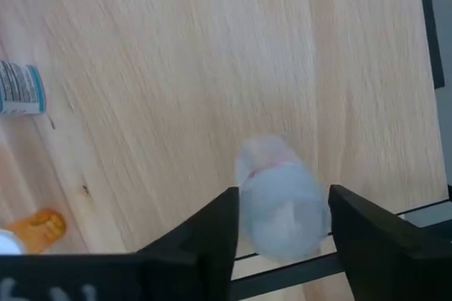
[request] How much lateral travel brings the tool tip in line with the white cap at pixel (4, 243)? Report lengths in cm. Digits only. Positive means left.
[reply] 23.0
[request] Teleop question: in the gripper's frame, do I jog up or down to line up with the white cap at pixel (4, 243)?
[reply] down
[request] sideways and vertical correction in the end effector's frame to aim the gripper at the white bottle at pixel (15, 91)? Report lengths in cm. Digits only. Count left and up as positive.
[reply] 22.7, 2.2
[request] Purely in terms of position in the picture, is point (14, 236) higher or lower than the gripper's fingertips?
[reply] lower
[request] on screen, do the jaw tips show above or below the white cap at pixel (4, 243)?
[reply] above
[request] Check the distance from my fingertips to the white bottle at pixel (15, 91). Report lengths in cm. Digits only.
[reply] 27.1
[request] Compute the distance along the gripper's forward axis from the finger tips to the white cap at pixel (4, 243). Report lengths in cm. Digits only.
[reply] 9.4
